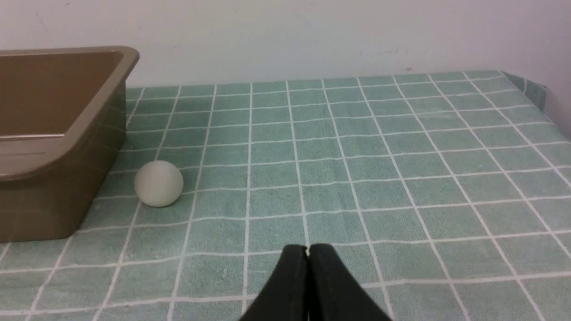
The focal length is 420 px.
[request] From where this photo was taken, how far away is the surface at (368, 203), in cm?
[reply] About 36.7 centimetres.
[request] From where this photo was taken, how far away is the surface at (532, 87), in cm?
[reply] About 59.2 centimetres.
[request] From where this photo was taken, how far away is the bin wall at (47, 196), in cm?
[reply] About 31.2 centimetres.
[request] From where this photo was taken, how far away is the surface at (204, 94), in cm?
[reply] About 56.4 centimetres.
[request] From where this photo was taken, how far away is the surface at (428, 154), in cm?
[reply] About 42.5 centimetres.
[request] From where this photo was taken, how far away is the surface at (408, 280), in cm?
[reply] About 29.6 centimetres.
